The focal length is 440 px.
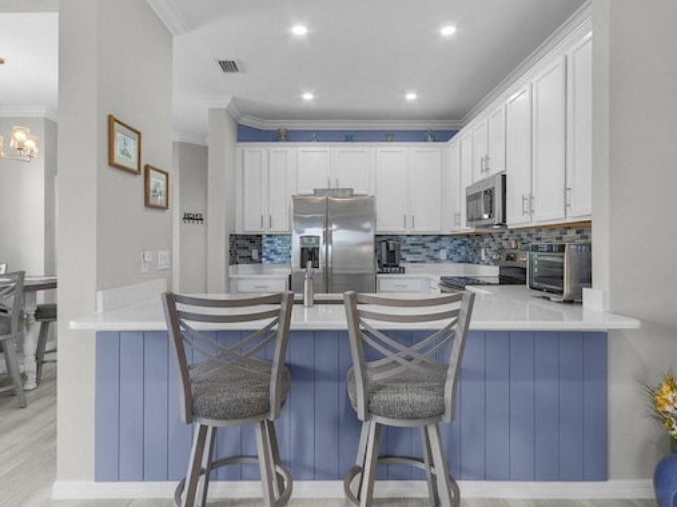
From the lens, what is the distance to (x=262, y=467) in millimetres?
1676

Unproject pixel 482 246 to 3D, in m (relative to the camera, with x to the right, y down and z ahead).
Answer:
(1.62, -0.08, 4.91)

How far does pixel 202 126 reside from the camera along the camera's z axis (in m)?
5.78

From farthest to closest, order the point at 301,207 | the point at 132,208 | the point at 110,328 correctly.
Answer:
the point at 301,207, the point at 132,208, the point at 110,328

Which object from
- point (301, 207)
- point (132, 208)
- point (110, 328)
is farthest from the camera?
point (301, 207)

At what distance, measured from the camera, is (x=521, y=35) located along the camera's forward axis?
3223 mm

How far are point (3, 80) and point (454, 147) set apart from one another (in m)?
4.63

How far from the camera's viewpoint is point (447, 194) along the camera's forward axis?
5059 mm

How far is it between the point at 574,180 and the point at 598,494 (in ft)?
5.31

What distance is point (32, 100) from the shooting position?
5224mm

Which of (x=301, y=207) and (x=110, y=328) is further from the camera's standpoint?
(x=301, y=207)

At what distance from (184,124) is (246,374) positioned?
4705 mm

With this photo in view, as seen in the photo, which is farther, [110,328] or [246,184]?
[246,184]

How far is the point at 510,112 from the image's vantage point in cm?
328

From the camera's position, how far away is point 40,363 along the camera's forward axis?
408 cm

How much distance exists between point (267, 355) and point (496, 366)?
1.11 metres

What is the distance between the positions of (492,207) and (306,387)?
7.26 feet

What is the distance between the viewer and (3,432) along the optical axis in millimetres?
2978

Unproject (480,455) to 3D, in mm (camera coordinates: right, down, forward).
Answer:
(694, 990, 2118)

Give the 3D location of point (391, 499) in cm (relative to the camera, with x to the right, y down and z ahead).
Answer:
(26, 119, 210)

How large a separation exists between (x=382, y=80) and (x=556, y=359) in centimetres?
298

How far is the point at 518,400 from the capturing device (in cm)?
211

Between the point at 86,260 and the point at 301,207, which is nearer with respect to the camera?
the point at 86,260
